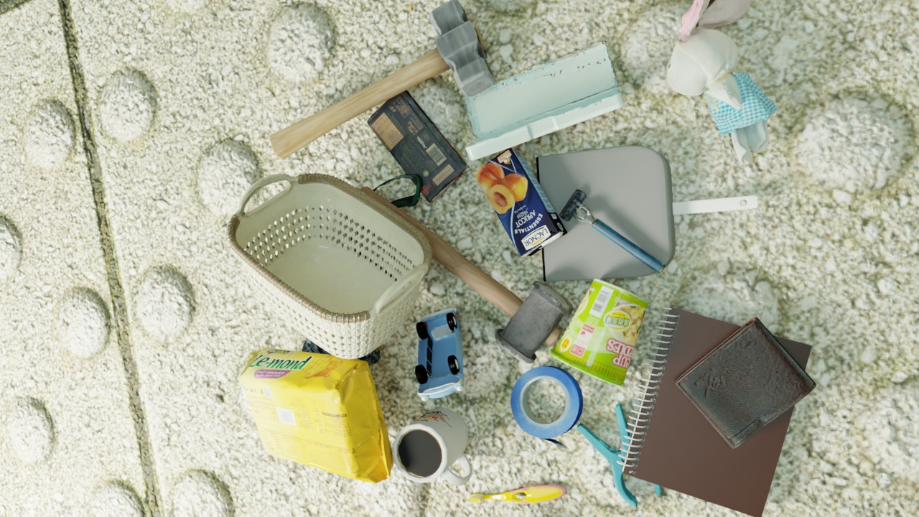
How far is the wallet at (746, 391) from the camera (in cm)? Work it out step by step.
Edge pixels: (704, 417), (785, 349)
Actual size ~ 12.1 cm
Size in the image = sqrt((785 - 704)**2 + (417 - 349)**2) = 106 px
Focal length ~ 660 px
Distance = focal length * actual size / size in the image = 660 * 12.1 / 106 = 75.3 cm
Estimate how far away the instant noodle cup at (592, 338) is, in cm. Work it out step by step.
Edge pixels: (623, 288), (585, 373)
Actual size ~ 11.2 cm
Size in the image = sqrt((623 - 585)**2 + (373 - 288)**2) = 93 px
Distance = focal length * actual size / size in the image = 660 * 11.2 / 93 = 79.5 cm
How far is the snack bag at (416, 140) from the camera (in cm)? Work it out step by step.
Edge pixels: (383, 104), (448, 185)
Actual size ~ 14.4 cm
Size in the image = sqrt((448 - 383)**2 + (185 - 104)**2) = 104 px
Distance = focal length * actual size / size in the image = 660 * 14.4 / 104 = 91.4 cm
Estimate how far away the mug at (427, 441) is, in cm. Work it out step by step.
Edge pixels: (392, 444), (467, 444)
Actual size ~ 9.9 cm
Size in the image = 467 - 392 = 75 px
Distance = focal length * actual size / size in the image = 660 * 9.9 / 75 = 87.1 cm
